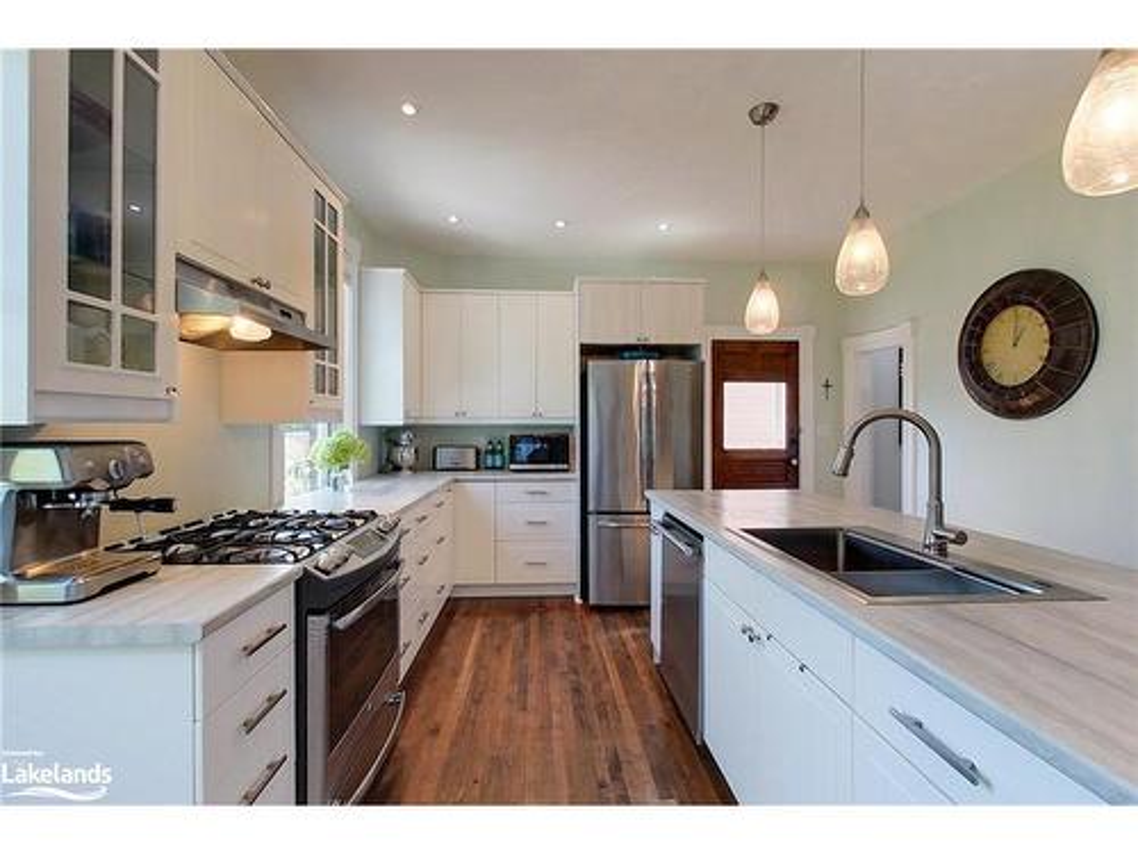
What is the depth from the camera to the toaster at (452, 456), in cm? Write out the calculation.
Edges: (432, 457), (479, 457)
Real size across the view ≈ 38.1 cm
Size in the image = 479 - 432 = 47 px
Focal length ≈ 540 px
Depth = focal length * real size / size in the image = 540 * 38.1 / 47 = 437.7 cm
